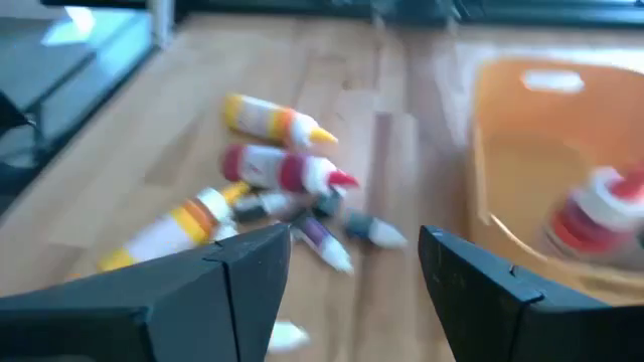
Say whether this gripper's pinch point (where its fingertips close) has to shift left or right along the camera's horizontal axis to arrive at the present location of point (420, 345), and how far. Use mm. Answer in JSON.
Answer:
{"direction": "right", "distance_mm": 50}

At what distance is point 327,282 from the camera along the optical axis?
24.3 cm

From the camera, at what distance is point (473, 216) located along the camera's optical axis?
26.1 centimetres

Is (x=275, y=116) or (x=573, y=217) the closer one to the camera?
(x=573, y=217)

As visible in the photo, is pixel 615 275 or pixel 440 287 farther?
pixel 615 275

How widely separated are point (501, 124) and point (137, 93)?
0.42 meters

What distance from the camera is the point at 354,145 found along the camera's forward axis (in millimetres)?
333

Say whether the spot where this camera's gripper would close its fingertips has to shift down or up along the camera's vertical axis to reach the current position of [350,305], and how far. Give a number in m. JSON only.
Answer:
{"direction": "down", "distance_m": 0.069}

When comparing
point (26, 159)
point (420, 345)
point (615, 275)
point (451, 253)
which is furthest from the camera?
point (26, 159)

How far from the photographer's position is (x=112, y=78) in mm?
424

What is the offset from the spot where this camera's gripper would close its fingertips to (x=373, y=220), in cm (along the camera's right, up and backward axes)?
(2.6, -1.2, -14.8)

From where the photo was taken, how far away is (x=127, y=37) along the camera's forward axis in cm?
49.6

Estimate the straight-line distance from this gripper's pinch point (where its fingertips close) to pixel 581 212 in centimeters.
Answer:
14.7

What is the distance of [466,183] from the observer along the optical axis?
299 mm

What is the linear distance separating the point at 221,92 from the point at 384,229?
0.890 feet

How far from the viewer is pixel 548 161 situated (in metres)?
0.31

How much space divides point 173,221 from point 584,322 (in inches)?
9.66

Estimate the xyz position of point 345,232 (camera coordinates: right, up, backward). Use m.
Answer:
(0.015, -0.041, -0.269)

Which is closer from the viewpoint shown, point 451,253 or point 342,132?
point 451,253

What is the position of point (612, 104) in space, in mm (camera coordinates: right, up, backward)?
(246, 68, -279)

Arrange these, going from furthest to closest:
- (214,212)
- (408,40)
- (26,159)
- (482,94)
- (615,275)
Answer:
(408,40)
(26,159)
(482,94)
(214,212)
(615,275)

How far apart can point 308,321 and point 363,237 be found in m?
0.07

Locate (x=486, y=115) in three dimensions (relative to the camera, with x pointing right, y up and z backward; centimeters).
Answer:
(15.7, 6.6, -32.0)

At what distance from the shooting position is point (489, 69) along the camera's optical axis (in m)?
0.29

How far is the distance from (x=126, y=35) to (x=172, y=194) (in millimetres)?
356

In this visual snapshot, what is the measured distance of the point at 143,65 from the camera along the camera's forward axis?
0.44 meters

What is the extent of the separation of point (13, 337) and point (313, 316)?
0.21 m
